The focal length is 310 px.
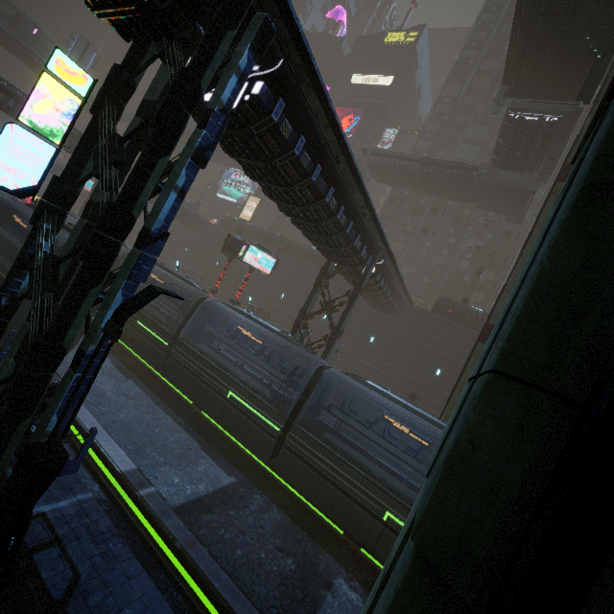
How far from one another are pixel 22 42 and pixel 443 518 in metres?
63.6

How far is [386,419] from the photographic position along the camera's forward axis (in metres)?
11.9

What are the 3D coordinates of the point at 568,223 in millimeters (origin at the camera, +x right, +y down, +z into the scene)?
(1267, -407, 1488)

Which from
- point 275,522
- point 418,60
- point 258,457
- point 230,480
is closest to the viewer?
point 275,522

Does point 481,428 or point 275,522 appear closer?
point 481,428

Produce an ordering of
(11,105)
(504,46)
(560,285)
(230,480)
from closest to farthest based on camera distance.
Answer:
(560,285)
(230,480)
(11,105)
(504,46)

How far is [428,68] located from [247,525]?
7239 centimetres

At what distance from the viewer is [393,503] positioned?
11.0 m

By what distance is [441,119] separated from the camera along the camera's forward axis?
143 feet

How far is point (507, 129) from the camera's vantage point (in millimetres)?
25422

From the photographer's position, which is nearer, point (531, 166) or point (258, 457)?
point (258, 457)

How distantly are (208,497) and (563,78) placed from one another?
108 ft

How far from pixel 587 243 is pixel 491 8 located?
6590 centimetres

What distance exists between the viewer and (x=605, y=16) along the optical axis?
57.4ft

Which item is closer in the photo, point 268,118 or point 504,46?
point 268,118

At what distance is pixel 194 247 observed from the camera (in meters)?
44.1

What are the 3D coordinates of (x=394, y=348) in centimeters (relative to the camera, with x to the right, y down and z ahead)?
(845, 402, 2956)

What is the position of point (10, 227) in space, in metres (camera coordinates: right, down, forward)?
(-14.21, -3.79, 14.69)

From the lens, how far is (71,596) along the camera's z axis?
554 centimetres

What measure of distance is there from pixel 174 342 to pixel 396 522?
13.7 metres

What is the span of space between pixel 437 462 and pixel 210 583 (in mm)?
8455

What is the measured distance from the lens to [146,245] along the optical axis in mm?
6734

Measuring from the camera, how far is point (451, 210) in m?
40.4
